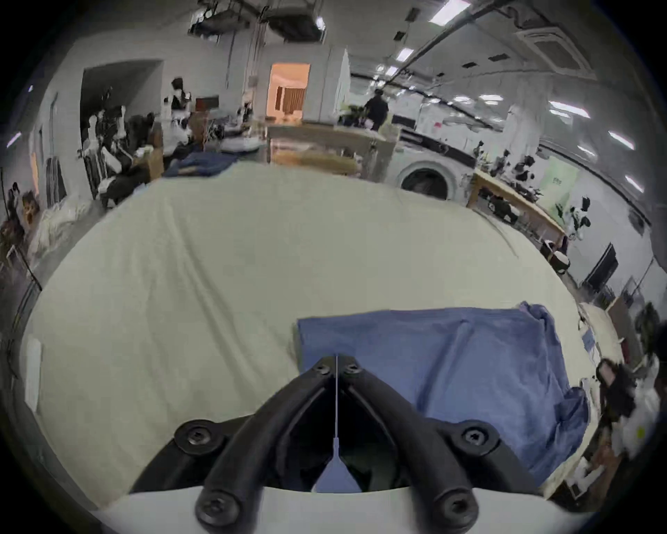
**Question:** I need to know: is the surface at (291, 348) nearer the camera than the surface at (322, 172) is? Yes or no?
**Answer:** Yes

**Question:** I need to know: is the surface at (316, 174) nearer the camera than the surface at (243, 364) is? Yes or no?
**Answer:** No

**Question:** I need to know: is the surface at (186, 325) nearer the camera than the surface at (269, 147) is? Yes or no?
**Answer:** Yes

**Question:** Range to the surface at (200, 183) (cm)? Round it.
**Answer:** About 52 centimetres

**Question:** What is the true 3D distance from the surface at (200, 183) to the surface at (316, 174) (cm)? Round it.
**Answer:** About 44 centimetres

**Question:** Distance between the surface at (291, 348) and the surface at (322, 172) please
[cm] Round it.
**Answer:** About 75 centimetres

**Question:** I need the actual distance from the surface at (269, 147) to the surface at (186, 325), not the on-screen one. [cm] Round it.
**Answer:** About 153 centimetres

